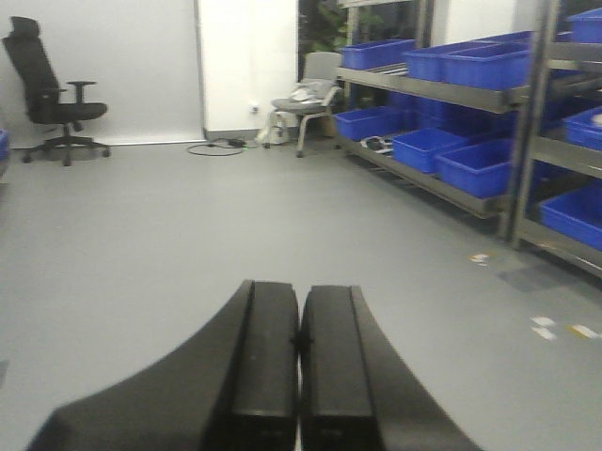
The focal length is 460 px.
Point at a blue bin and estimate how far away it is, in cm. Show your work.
Position in the image: (471, 176)
Opposite edges: (441, 178), (510, 165)
Span in the image = sqrt((510 - 441)**2 + (178 - 165)**2) = 70 px
True span ~ 38.5 cm
Distance from the camera = focal length * true span / span in the image = 460 * 38.5 / 70 = 253.0 cm
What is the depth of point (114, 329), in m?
1.734
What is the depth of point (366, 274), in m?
2.044
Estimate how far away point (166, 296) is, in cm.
193.8
